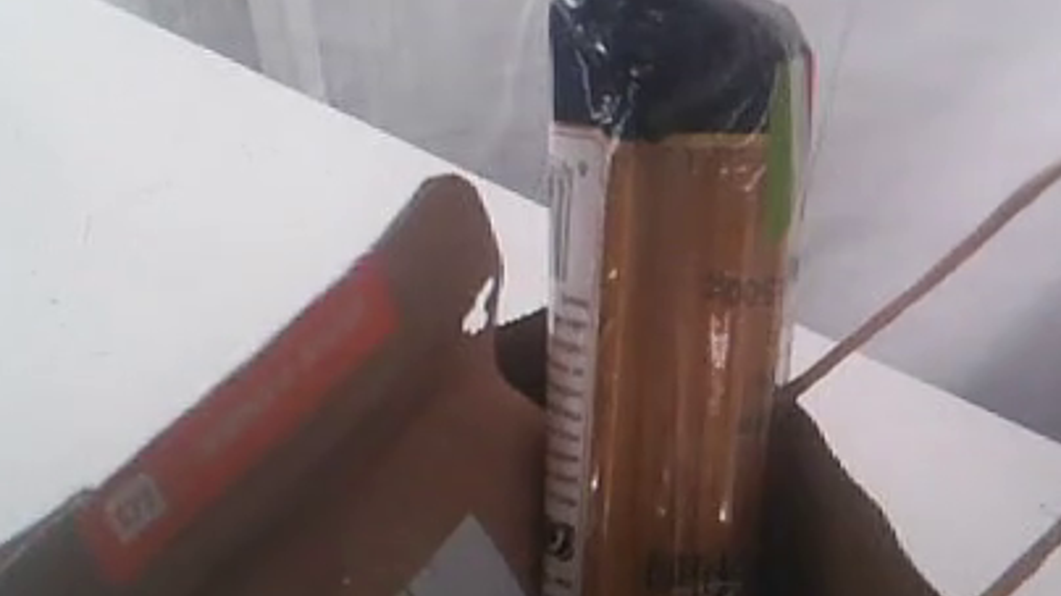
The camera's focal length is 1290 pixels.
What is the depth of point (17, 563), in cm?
16.9
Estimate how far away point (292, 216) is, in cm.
70.8
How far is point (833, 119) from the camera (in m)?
0.70
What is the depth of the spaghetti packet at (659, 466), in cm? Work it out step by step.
Actual size ≈ 4.5 cm
Edge pixels: (547, 463), (763, 469)
Size in the image = √((763 - 547)² + (469 - 463)²) = 216 px
Distance = focal length · actual size / size in the image = 1290 · 4.5 / 216 = 26.9 cm
